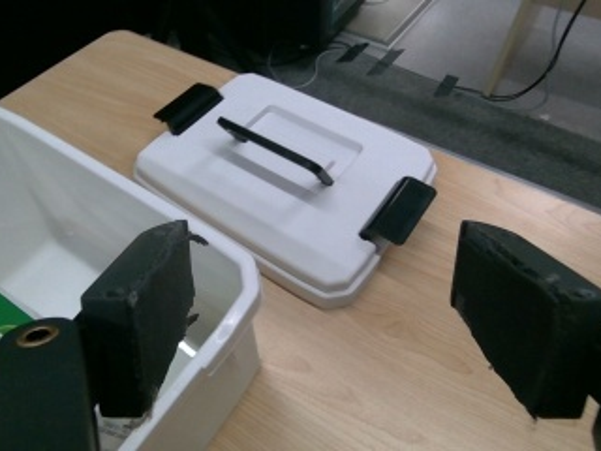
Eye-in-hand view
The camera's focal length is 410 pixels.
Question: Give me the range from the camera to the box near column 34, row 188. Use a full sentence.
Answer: Relative to the camera, the box near column 34, row 188 sits at a depth of 306 mm.

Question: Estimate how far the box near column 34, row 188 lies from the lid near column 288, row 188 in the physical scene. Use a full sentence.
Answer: The vector from the lid near column 288, row 188 to the box near column 34, row 188 has a length of 197 mm.

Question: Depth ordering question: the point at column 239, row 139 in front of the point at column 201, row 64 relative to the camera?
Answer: yep

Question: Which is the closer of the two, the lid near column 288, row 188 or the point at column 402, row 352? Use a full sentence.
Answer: In the depth comparison of the lid near column 288, row 188 and the point at column 402, row 352, the closer one is the point at column 402, row 352.

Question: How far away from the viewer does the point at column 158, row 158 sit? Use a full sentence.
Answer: From the viewpoint of this photo, the point at column 158, row 158 is 364 mm away.

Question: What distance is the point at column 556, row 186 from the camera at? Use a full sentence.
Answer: The point at column 556, row 186 lies at roughly 1122 mm from the camera.

